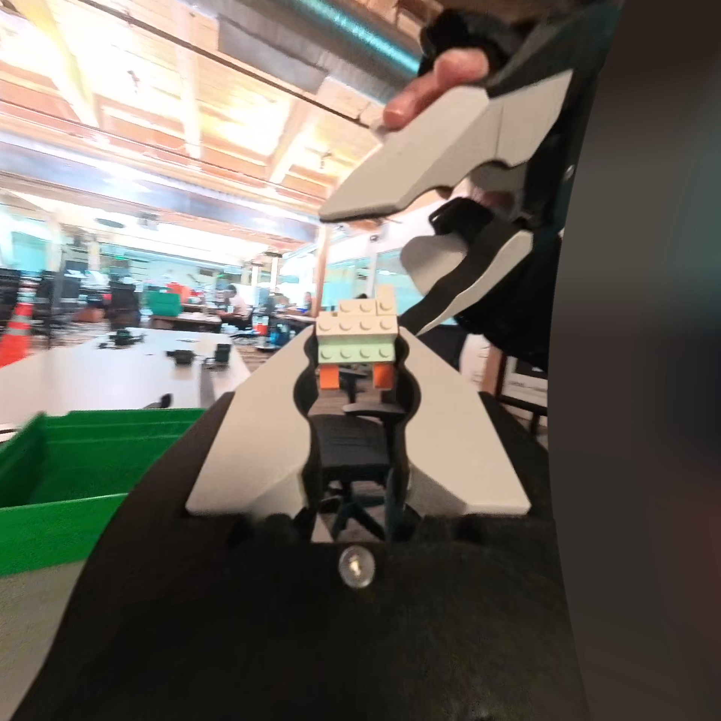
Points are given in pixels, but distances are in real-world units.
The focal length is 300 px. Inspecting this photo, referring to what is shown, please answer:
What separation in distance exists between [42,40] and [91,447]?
445.6 cm

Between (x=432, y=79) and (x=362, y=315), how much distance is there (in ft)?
0.301

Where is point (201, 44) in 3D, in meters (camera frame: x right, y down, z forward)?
(-1.548, -3.072, 2.944)

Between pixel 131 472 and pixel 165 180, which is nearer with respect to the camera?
pixel 131 472

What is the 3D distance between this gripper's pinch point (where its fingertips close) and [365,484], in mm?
1881

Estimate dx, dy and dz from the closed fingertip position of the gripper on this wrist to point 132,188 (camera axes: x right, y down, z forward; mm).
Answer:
(-3747, -2817, 4824)

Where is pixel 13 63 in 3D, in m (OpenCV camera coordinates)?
(-4.232, -3.624, 3.688)

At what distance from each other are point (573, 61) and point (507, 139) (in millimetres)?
30

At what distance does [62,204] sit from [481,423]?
24.435 feet

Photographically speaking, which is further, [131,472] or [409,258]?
[131,472]

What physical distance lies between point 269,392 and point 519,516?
71 mm

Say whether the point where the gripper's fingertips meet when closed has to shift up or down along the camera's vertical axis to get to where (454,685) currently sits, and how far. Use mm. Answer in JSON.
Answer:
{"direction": "down", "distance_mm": 57}

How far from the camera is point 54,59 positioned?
2.994 m

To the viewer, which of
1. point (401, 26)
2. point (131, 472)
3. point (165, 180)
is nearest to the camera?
point (131, 472)

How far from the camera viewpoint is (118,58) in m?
3.396

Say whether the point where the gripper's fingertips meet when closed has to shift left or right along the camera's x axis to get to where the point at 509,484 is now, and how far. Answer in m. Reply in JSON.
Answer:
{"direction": "right", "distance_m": 0.033}

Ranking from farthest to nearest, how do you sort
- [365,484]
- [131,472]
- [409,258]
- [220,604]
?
[365,484]
[131,472]
[409,258]
[220,604]

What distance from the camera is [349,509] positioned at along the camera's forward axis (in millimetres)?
1281

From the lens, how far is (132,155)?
15.086 ft

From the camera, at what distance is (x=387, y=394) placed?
1.439 metres

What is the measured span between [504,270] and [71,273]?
6.498 metres

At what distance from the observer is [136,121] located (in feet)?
15.273

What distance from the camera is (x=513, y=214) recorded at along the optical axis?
167mm

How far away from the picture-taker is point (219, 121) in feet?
14.273

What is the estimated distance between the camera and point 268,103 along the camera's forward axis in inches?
150.02

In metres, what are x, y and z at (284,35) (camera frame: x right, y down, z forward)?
(-0.455, -1.956, 1.818)

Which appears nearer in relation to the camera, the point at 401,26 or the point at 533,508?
the point at 533,508
